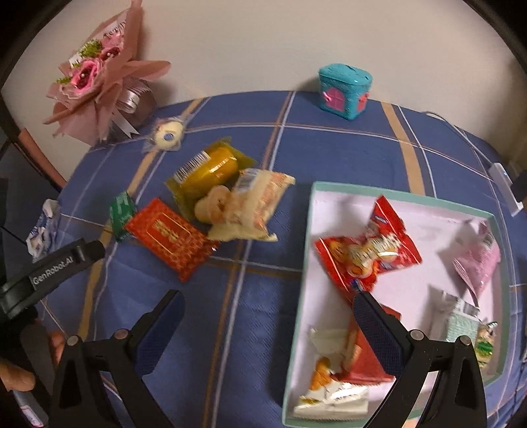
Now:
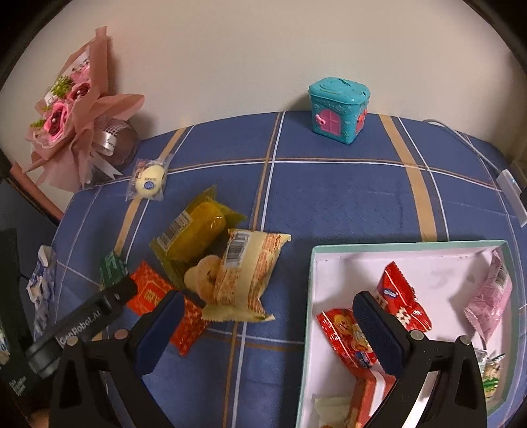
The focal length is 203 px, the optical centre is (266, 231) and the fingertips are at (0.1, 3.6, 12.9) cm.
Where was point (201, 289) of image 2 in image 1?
[211, 212]
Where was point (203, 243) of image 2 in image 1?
[216, 179]
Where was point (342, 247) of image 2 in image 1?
[340, 186]
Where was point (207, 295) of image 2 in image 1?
[215, 217]
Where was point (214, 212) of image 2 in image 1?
[228, 153]
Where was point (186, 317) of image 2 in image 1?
[191, 243]
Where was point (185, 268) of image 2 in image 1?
[196, 200]
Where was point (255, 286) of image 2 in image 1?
[262, 206]
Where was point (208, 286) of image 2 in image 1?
[217, 211]
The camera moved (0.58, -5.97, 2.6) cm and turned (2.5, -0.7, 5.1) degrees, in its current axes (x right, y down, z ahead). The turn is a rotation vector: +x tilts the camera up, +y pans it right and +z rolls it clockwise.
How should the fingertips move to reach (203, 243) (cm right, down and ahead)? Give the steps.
In image 1: (216, 179)
Lens distortion: small
Without the rotation = (216, 179) rotated by (-2.5, 0.7, -5.1) degrees = (215, 193)
Parallax in y = 193 - 243 = -50 px
Pixels from centre = 193 - 231 = -38 px
Depth = (focal length * move down - pixels from centre * move ahead) / parallax = (203 * (-5.97) - (-38) * 2.6) / (-50) = (-1211.91 - (-98.8)) / (-50) = -1113.11 / (-50) = 22.3 cm
Right of the camera ≈ -7.2 cm
Down from the camera ≈ 1.3 cm
From the fingertips = (right, down, depth) - fingertips = (-7.2, 1.3, 22.3) - (0.1, 3.6, 12.9) = (-7.3, -2.3, 9.4) cm
Between the fingers? no
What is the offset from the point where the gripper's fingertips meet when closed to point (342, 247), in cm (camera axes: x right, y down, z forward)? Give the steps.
In image 1: (340, 186)
Lens distortion: too large to triangulate
Depth by eye ≈ 17.5 cm
Right of the camera ≈ 6.9 cm
Down from the camera ≈ 1.4 cm
From the fingertips = (right, down, depth) - fingertips = (6.9, 1.4, 17.5) - (0.1, 3.6, 12.9) = (6.8, -2.2, 4.6) cm
Between the fingers? no
